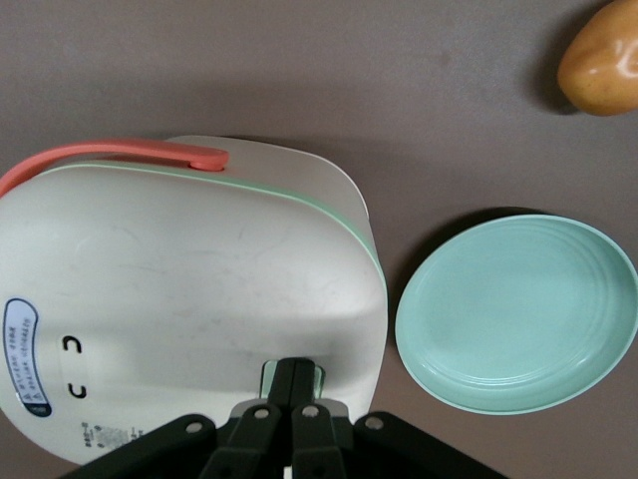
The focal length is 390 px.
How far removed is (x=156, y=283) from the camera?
0.478 ft

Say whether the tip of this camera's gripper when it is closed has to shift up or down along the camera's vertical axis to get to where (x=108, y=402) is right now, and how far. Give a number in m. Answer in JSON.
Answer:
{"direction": "down", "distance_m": 0.019}

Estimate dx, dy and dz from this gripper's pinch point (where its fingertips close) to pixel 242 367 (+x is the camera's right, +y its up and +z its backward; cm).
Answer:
(-2.3, 0.1, -0.1)

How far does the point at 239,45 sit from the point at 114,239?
20.1 centimetres

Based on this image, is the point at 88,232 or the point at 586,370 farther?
the point at 586,370

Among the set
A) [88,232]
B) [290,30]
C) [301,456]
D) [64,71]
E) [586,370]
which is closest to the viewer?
[301,456]

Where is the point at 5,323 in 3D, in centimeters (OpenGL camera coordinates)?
(-13.1, -3.4, -15.7)

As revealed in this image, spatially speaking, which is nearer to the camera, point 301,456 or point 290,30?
point 301,456

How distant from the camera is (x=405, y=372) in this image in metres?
0.38

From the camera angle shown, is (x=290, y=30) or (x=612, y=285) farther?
(x=612, y=285)

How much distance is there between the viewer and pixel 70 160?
6.81 inches

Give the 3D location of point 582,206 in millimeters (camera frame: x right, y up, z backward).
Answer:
(208, 27, -305)

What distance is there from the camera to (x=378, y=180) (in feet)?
1.02

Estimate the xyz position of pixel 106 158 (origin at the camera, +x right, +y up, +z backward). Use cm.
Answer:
(-9.7, 3.7, -17.0)

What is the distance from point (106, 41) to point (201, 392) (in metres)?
0.28

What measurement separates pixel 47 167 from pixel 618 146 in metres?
0.37

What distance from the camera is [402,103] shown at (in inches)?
11.34

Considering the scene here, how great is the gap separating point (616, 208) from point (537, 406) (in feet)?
0.62

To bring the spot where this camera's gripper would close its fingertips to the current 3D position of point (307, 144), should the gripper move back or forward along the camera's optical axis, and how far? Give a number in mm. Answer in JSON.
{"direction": "forward", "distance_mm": 150}

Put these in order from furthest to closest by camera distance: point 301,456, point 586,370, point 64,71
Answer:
point 586,370
point 64,71
point 301,456

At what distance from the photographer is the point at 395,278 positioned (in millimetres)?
341

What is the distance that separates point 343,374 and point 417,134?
20.3 centimetres

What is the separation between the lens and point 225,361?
0.15 meters

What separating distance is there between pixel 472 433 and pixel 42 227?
1.382ft

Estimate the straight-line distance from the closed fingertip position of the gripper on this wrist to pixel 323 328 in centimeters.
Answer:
2.1

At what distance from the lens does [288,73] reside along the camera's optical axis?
0.29m

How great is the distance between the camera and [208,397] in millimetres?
163
